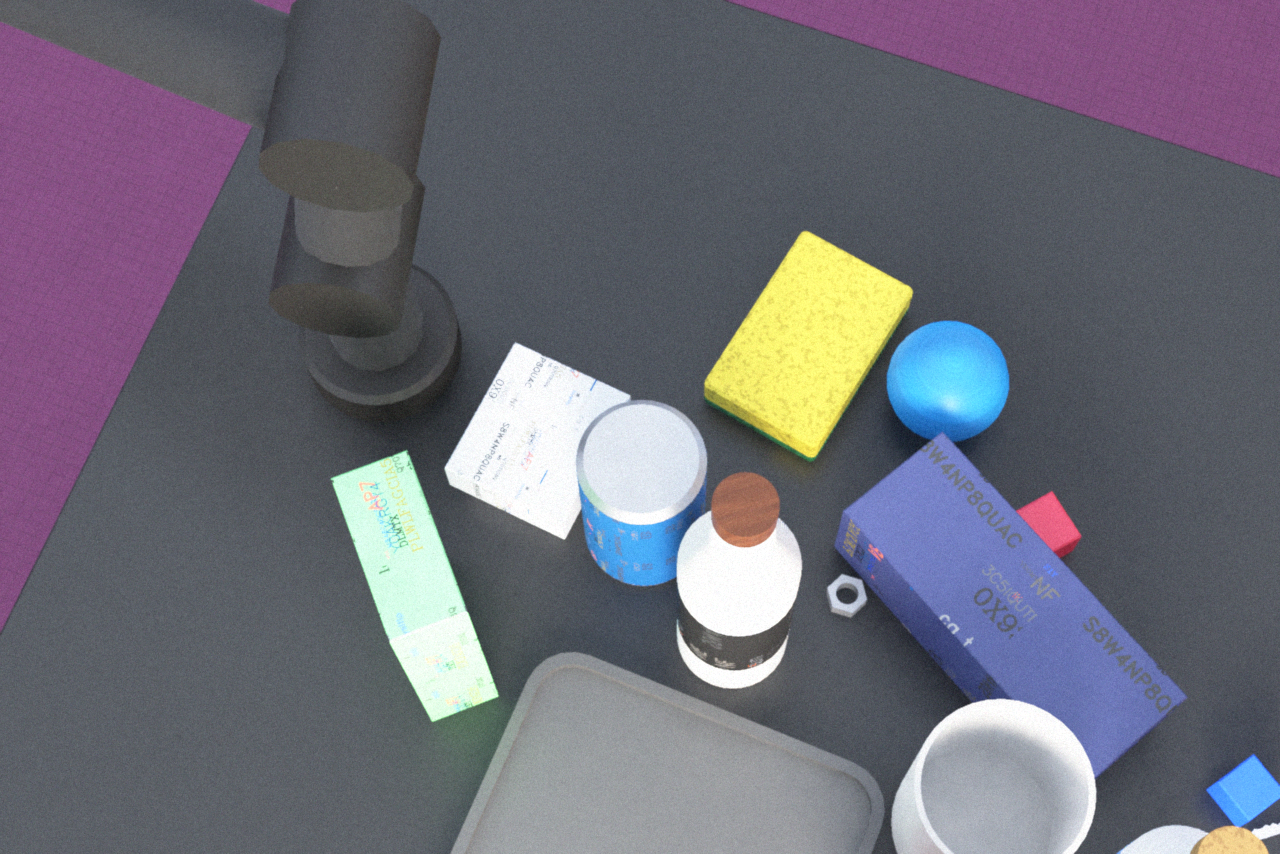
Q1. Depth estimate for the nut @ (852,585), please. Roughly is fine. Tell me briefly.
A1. The camera is separated from the nut @ (852,585) by 112 cm.

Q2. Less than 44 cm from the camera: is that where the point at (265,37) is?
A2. No.

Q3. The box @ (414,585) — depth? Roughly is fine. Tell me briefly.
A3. From the lens, the box @ (414,585) is about 95 cm away.

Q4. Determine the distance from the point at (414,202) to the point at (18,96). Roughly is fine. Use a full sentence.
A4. A straight line from the point at (414,202) to the point at (18,96) would be 125 cm long.

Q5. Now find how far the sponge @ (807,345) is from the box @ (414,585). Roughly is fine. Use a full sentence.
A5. In the real scene, the box @ (414,585) and the sponge @ (807,345) are separated by 30 cm, point to point.

